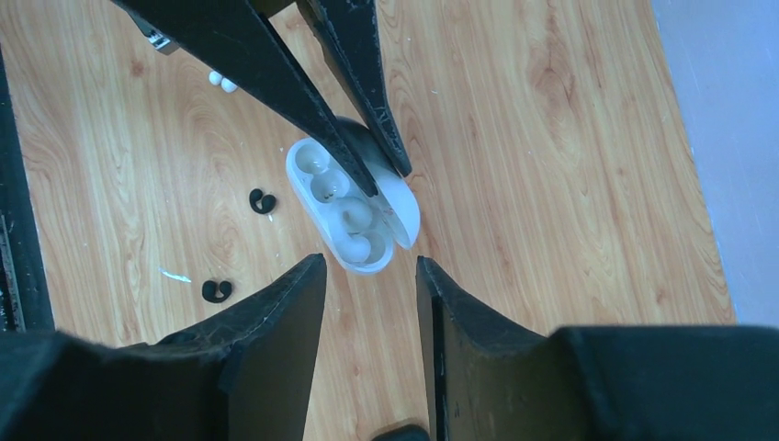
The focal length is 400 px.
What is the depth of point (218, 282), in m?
0.386
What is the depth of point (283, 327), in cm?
9.1
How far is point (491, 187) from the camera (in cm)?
43.1
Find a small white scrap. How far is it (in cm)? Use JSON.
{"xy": [169, 275], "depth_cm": 38.0}
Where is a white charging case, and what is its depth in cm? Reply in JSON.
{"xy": [364, 222], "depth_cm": 16.6}
